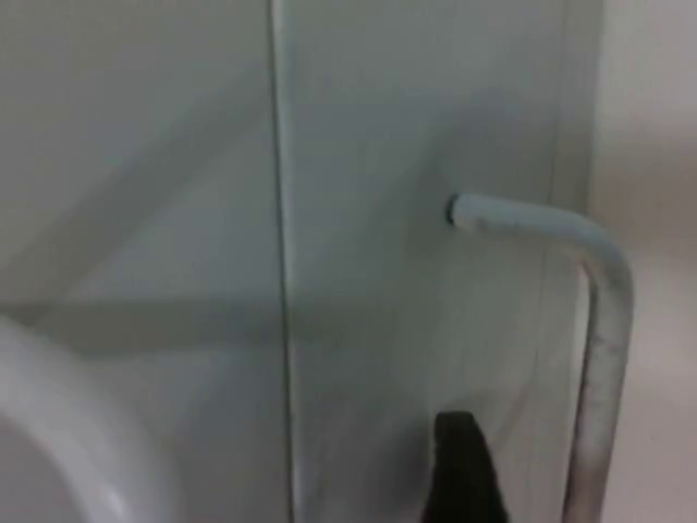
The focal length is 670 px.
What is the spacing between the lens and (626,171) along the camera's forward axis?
0.14 meters

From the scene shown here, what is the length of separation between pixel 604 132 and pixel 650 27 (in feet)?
0.07

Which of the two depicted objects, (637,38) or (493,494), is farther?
(637,38)

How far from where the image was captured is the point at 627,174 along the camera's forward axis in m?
0.14

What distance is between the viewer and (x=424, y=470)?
12.3 cm

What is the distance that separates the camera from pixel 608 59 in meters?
0.14

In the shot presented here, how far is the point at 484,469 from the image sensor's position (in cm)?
9.5

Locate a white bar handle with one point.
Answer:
[592,328]

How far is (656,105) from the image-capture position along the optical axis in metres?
0.13

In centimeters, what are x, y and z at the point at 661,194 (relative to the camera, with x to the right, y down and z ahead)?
(6.2, -1.6, 13.5)

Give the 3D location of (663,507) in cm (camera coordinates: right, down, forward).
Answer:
(6.9, 5.2, 14.9)

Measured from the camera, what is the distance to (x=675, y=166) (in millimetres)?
132

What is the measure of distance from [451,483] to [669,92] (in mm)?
88

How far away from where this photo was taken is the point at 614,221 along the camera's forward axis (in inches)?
5.58

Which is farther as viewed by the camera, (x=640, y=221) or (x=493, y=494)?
(x=640, y=221)
